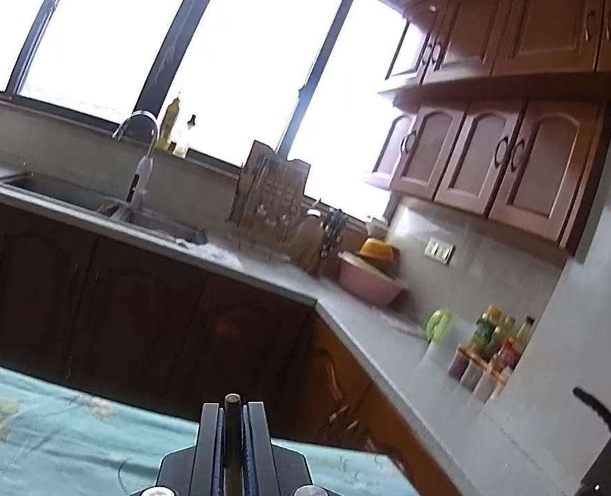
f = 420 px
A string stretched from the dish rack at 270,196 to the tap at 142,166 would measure 57 centimeters.
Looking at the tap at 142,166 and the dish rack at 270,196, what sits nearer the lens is the tap.
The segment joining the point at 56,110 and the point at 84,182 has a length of 37 centimeters.
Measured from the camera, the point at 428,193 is 164 centimeters away.
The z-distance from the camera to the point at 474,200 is 138 centimeters.
